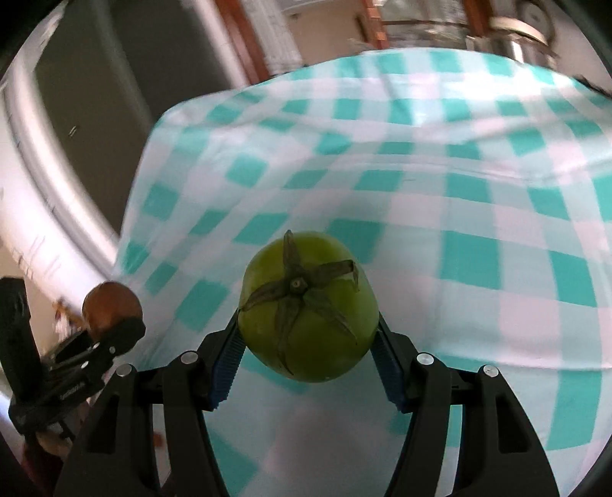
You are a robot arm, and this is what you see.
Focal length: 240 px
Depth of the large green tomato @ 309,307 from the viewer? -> I'd say 3.2 in.
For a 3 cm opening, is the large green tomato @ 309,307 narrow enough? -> no
